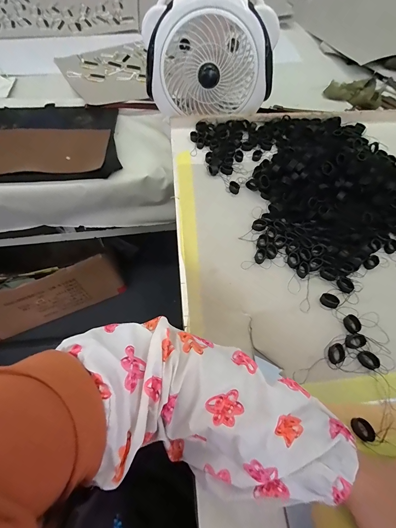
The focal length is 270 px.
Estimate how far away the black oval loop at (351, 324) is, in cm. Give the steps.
Endpoints: (346, 315), (358, 332)
True size ≈ 2.4 cm
Size in the image = sqrt((358 - 346)^2 + (332 - 315)^2) = 21 px
Depth = focal length * true size / size in the image = 270 * 2.4 / 21 = 30.9 cm
